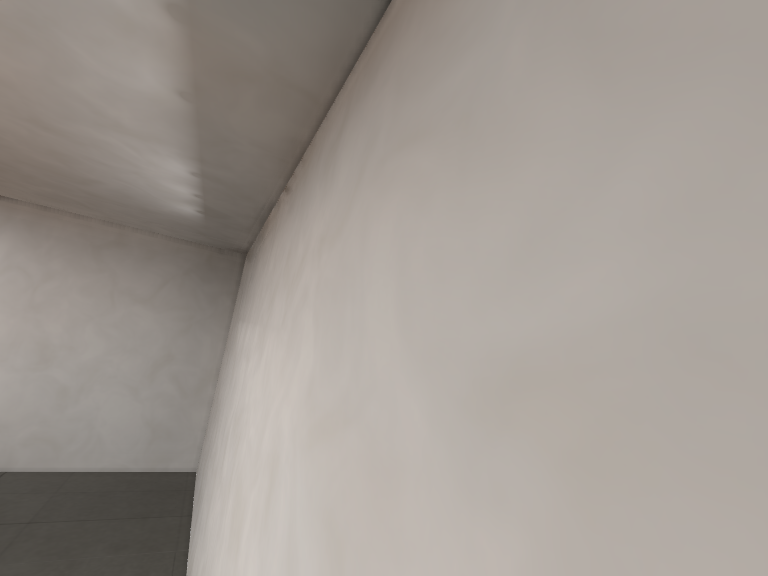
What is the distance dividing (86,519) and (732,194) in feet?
15.939

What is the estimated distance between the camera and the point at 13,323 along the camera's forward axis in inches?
159.29

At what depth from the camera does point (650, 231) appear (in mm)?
252

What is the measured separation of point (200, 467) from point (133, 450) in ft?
3.373

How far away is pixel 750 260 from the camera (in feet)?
0.660

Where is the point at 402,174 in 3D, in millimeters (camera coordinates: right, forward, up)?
(35, 674, 215)

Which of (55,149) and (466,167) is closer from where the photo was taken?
(466,167)

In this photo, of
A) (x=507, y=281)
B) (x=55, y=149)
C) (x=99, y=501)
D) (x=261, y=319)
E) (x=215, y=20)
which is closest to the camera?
(x=507, y=281)

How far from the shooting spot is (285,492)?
2.976 feet

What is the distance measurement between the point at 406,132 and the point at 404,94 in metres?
0.119

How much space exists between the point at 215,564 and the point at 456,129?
6.860ft

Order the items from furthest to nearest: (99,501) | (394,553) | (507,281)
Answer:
(99,501)
(394,553)
(507,281)

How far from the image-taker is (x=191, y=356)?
15.713 ft

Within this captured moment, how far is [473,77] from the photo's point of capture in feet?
1.696

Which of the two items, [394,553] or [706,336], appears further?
[394,553]

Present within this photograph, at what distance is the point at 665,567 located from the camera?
20.5 centimetres

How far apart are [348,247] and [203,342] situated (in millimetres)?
4717

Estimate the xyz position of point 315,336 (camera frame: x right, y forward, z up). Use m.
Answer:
(-0.187, 0.971, -0.132)

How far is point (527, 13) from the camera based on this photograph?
1.427 feet

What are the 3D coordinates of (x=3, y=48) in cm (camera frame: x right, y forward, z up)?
(-161.0, 150.7, 101.3)

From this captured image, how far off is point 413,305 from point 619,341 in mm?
302

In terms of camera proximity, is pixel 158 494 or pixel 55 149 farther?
pixel 158 494

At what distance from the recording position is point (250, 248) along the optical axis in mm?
4669
